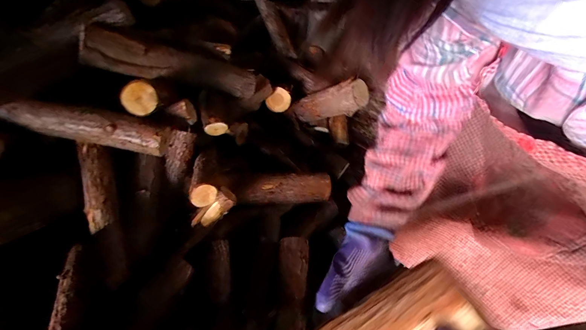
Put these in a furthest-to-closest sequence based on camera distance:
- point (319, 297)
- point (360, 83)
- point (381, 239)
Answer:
point (360, 83), point (381, 239), point (319, 297)

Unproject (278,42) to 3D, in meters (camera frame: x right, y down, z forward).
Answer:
(-0.074, -0.628, 1.462)

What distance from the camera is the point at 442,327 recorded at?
261 mm

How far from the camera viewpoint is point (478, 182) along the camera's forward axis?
0.472 meters

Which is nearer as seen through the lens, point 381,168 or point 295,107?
point 381,168

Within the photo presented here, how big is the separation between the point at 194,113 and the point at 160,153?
0.151m

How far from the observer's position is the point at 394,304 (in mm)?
307

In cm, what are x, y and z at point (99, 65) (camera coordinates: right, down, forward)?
(-50.9, -26.1, 75.0)

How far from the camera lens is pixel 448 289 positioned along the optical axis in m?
0.276

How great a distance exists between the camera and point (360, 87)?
3.687ft

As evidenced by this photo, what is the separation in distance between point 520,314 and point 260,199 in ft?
2.313

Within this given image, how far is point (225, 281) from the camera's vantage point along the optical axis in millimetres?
838

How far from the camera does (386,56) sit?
1.670m

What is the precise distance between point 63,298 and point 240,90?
71.4 cm

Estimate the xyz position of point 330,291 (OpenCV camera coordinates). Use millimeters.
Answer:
(49, 163, 367)

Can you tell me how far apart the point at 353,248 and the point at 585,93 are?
0.965ft

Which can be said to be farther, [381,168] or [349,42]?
[349,42]

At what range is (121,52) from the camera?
781 millimetres

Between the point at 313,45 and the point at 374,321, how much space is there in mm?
1540

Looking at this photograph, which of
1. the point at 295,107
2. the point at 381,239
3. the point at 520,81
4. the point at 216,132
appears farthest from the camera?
the point at 295,107

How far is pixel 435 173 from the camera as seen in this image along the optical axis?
0.394 meters

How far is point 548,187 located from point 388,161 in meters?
0.264

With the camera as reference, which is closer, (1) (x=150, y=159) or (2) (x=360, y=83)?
(1) (x=150, y=159)
